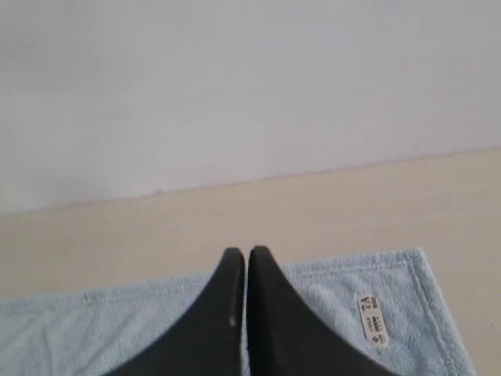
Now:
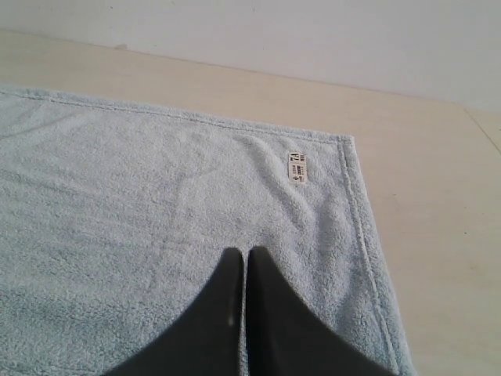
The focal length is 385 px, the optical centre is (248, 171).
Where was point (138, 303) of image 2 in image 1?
out of view
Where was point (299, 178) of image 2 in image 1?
[379, 338]
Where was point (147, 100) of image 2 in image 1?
[197, 266]
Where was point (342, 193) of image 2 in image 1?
[434, 350]
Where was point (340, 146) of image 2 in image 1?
[411, 268]
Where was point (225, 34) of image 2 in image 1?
[253, 158]
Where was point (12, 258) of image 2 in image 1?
out of view
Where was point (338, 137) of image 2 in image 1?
[405, 254]
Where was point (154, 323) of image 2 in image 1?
out of view
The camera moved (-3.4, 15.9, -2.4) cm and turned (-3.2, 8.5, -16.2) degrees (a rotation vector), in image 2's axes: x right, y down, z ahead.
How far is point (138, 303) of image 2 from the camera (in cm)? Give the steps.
Match in image 1: out of view, so can't triangulate
Estimated depth ≈ 28.5 cm
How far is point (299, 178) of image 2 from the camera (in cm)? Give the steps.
Match in image 1: (379, 338)
Lens distortion: small
With the camera's turn undone = (379, 338) rotated by (3.2, -8.5, 16.2) degrees = (271, 329)
Disparity in y = 329 - 178 = 151 px
Pixels from centre = 329 - 171 = 158 px
Depth = (focal length * move down - pixels from centre * move ahead) / disparity = (385 * 15.9 - 158 * (-2.4)) / 151 = (6121.5 - (-379.2)) / 151 = 6500.7 / 151 = 43.1 cm
